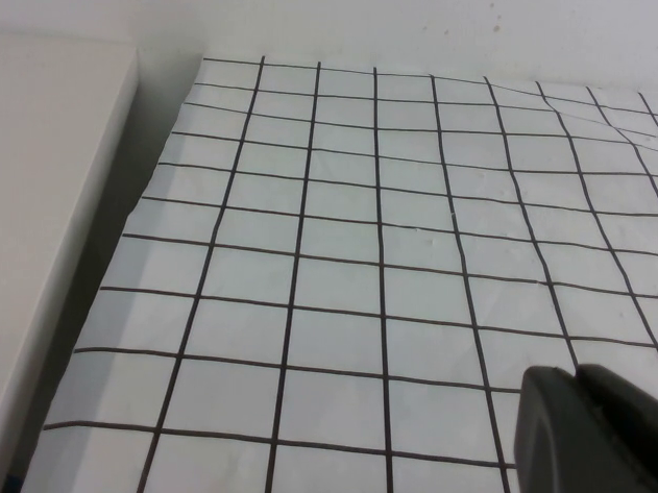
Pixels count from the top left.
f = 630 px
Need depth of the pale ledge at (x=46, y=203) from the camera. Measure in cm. approx. 37cm
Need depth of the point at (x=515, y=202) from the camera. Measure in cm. approx. 43cm
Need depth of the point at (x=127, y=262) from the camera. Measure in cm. approx. 34cm
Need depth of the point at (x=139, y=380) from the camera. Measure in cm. approx. 29cm
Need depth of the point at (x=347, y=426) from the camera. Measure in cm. approx. 28cm
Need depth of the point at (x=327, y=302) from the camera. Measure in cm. approx. 34cm
